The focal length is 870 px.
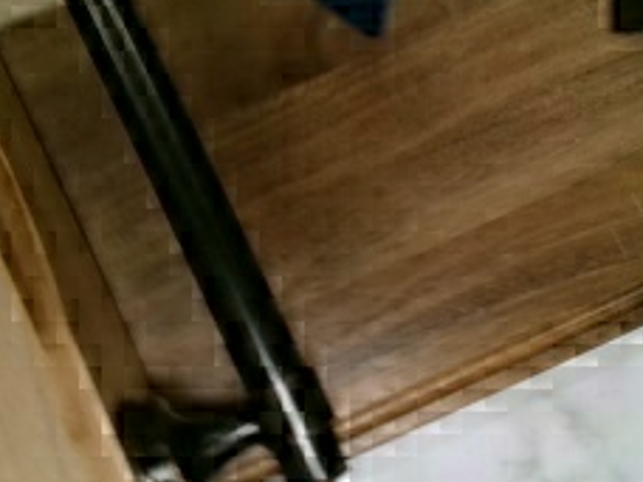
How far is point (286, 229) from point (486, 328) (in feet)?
0.302

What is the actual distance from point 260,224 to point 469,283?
0.090 metres

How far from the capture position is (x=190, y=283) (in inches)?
14.07

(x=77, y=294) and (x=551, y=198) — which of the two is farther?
(x=551, y=198)

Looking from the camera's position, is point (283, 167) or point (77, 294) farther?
point (283, 167)

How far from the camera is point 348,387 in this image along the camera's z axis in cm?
35.3

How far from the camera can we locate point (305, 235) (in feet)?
1.183

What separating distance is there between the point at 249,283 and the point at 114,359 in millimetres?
57

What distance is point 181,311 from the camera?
35.5cm

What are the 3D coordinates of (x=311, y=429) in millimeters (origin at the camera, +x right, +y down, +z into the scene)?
(-3, 61, 280)

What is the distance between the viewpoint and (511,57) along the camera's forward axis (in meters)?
0.371

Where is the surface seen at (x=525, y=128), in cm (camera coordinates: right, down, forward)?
(8.6, -4.8, 36.7)

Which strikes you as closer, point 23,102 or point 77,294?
point 77,294

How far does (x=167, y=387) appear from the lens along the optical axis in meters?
0.350

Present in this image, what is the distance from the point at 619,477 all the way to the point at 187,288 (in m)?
0.196

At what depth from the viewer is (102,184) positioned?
14.20 inches

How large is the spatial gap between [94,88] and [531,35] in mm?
186

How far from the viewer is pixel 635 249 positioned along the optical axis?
1.189 feet

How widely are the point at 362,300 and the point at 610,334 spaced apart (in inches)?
4.07

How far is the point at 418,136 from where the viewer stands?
366mm

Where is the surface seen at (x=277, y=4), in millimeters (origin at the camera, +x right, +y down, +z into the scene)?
(-19, -101, 373)
